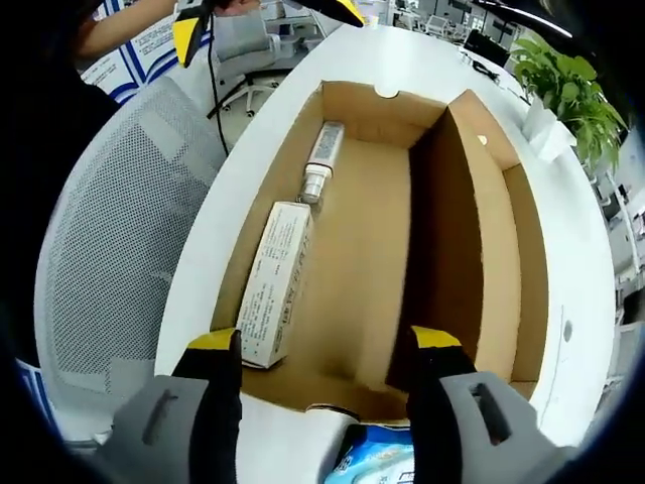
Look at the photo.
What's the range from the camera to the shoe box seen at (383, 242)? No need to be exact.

212 mm

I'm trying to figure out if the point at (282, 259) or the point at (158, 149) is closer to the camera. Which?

the point at (282, 259)

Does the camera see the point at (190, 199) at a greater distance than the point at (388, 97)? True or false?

true

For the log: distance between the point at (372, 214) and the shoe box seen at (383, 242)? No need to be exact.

34 mm

